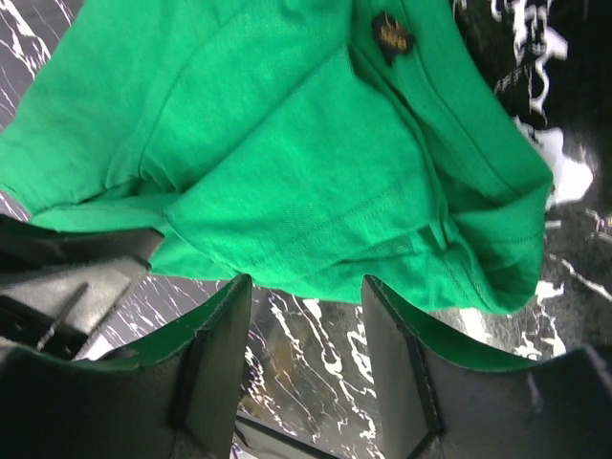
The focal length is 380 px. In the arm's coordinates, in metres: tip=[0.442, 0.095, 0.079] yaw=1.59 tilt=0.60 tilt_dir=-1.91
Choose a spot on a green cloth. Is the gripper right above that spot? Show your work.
Green cloth: at (251, 129)
Where the gripper would land: (363, 217)
Offset right in the picture ~ -0.073 m
Offset up in the picture ~ 0.026 m
Picture right, in the arm's axes = (cos(yaw), sin(yaw)) = (cos(1.59), sin(1.59)) = (-0.019, 1.000)
Picture up, in the arm's axes = (-sin(yaw), cos(yaw)) = (-1.000, -0.019)
Move = offset right * picture right + offset up * picture up = -0.073 * (-0.019, 1.000) + 0.026 * (-1.000, -0.019) = (-0.025, -0.073) m
Target = tip + move = (0.442, 0.095) + (-0.025, -0.073) = (0.417, 0.022) m
Distance to move = sqrt((-0.025)**2 + (-0.073)**2) = 0.077 m
Lined up (within 0.02 m)? 0.077 >= 0.02, so no
